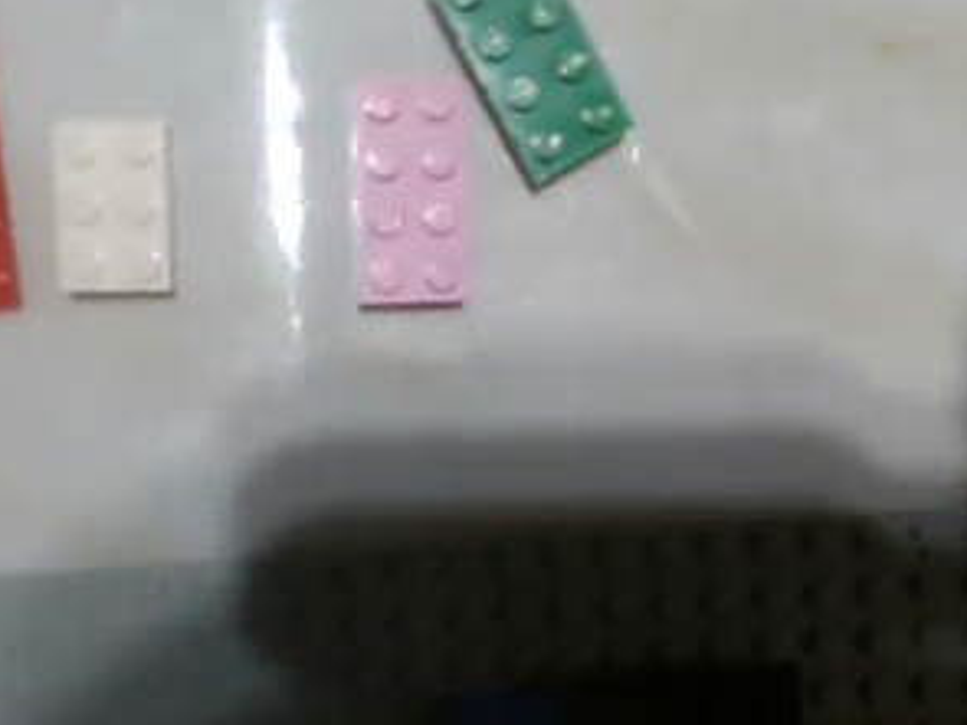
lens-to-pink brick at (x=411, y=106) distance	21.4 cm
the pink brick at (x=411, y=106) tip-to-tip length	3.3 cm
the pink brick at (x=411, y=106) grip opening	1.6 cm
